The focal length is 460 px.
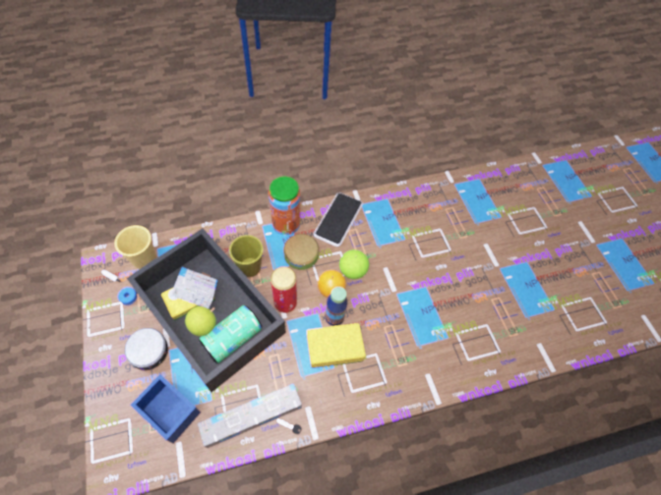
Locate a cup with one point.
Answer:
(136, 244)

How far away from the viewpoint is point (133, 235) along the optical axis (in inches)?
40.35

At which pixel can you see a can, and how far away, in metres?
(230, 334), 0.924 metres

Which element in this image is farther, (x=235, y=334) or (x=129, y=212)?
(x=129, y=212)

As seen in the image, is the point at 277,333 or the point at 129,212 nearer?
the point at 277,333

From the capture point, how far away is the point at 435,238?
3.762ft

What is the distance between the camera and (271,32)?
2615 mm

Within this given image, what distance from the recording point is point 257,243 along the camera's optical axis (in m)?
1.025

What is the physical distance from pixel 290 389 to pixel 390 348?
0.240 m

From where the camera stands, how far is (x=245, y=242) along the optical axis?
103.4cm

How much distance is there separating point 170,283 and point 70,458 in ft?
2.919

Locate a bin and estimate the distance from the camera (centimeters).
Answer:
(165, 409), 90.3 centimeters

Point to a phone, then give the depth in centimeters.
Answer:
(338, 219), 115.0 centimeters

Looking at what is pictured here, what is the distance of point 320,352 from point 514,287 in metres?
0.490

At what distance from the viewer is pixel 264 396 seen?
89.3 cm

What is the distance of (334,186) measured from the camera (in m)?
2.082

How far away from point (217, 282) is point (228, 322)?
0.478 ft

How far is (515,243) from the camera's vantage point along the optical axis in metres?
1.152

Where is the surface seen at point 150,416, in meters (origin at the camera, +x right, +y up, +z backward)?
(-0.359, -0.339, -0.891)

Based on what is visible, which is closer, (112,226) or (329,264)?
(329,264)

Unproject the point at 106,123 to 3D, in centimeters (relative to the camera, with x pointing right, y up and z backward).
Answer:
(-111.4, 61.8, -220.7)
